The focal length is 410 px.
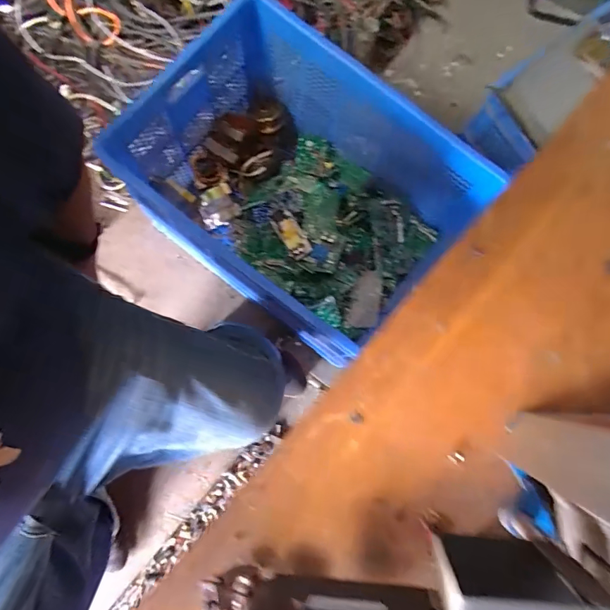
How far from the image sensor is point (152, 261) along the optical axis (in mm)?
999

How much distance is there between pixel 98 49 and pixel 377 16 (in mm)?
753

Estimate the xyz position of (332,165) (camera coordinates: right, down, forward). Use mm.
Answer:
(63, -322, 944)

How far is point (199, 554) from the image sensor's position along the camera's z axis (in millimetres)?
294

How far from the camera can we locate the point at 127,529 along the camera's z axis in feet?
2.905

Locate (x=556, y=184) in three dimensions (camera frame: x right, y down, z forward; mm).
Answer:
(218, -104, 355)

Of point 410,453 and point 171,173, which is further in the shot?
point 171,173

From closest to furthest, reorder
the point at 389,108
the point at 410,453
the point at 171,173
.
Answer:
the point at 410,453 < the point at 389,108 < the point at 171,173

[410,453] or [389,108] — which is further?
[389,108]

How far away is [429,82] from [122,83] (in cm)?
84.8

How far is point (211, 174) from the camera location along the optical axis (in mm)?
918

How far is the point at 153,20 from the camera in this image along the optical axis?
1.047 metres

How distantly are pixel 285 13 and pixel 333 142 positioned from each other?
28.8cm

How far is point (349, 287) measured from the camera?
943mm

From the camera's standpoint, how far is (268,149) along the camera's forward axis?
36.57 inches

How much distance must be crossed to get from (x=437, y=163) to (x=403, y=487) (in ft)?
2.309

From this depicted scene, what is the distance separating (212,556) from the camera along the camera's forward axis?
295 mm

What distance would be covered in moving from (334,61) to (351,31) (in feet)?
1.555

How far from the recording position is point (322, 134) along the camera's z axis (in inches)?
38.06

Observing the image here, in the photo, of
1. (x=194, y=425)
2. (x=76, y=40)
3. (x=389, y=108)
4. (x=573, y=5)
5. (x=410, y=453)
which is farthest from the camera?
(x=573, y=5)

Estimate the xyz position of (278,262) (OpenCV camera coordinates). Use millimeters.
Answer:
(-56, -91, 875)

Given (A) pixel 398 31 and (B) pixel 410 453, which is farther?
(A) pixel 398 31

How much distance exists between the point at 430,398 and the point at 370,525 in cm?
10.4
